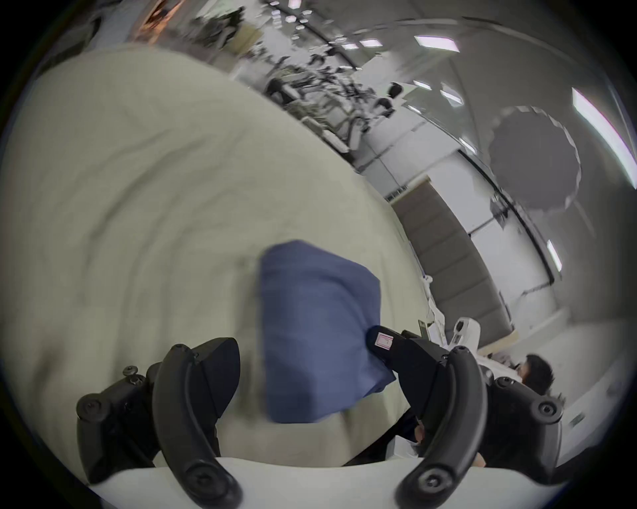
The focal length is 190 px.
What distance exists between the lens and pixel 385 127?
328.6cm

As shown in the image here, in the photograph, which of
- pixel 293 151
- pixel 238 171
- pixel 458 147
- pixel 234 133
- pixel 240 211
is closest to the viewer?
pixel 240 211

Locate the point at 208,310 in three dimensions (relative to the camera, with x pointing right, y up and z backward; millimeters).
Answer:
(-99, -49, -145)

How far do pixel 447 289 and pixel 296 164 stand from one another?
97.5 centimetres

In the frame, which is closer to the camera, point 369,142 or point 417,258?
point 417,258

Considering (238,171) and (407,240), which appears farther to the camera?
(407,240)

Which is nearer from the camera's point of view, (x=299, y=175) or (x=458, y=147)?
(x=299, y=175)

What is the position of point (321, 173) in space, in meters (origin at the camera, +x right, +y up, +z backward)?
(0.010, 0.258, -0.558)

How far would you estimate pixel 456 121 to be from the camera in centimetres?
553.7

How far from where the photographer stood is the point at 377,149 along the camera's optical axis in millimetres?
3297

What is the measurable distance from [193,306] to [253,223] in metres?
0.137

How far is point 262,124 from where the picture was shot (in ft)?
1.470

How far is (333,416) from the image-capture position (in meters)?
0.174

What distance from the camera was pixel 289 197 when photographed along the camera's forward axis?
340 mm

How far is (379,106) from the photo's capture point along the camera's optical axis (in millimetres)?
1841

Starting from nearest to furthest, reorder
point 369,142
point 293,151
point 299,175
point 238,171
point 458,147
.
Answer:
1. point 238,171
2. point 299,175
3. point 293,151
4. point 458,147
5. point 369,142

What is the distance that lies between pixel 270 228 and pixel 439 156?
10.119 ft

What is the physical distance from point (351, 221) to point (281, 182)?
0.809 ft

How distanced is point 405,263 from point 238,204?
2.410ft

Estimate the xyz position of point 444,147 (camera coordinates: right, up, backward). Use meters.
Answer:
(1.945, 1.673, -2.173)

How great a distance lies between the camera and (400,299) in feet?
1.676

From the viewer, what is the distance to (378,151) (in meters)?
3.257

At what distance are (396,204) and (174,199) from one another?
4.649ft
